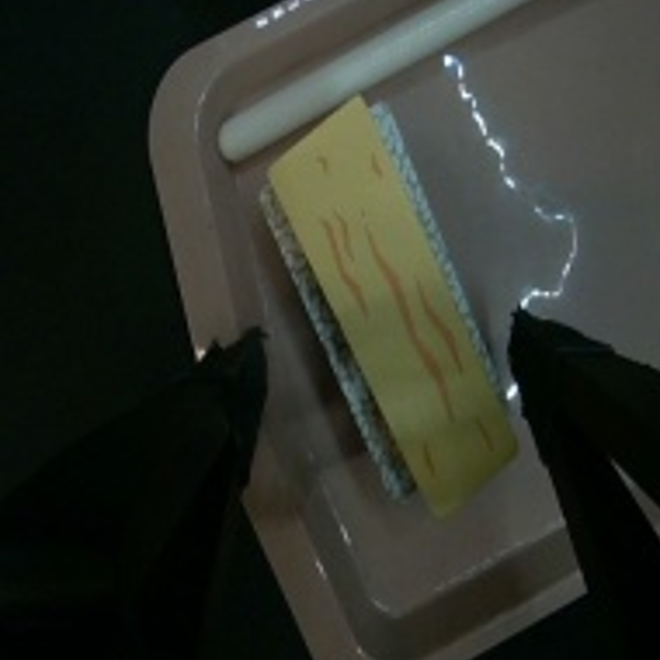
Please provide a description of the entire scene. A shallow pinkish tray with rounded corners rests against a very dark background. Inside it are a pale, rounded stick and an item resembling egg sushi, with a yellow slab marked by orange streaks on top of a whitish, textured base. Two dark gripper fingers extend into view from the lower left and right.
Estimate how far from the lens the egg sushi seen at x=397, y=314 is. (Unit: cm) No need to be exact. 12
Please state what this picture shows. The picture shows a pinkish tray holding a white stick and a yellow-topped item resembling egg sushi, with dark gripper fingers on either side.
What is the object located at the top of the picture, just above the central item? A white stick
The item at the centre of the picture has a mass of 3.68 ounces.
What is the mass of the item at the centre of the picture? Its mass is 3.68 ounces.
